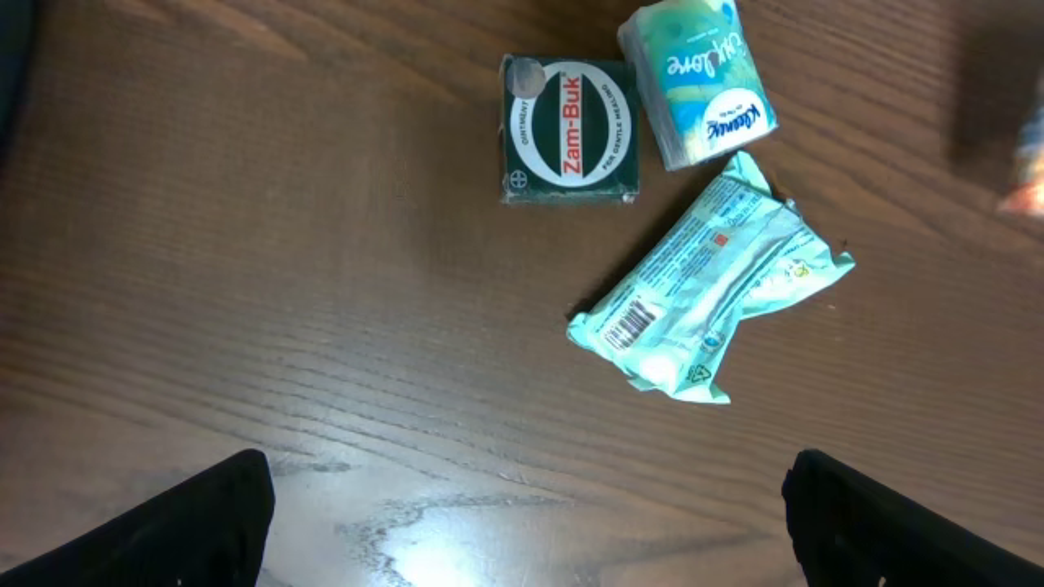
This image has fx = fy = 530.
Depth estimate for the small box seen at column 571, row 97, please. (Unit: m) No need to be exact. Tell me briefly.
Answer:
Estimated at 0.24 m.
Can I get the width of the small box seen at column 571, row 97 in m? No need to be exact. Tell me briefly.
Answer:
About 0.06 m.
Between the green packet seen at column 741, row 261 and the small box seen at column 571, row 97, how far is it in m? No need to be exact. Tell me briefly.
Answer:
0.11 m
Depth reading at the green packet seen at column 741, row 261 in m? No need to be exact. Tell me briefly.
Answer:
Roughly 0.24 m.
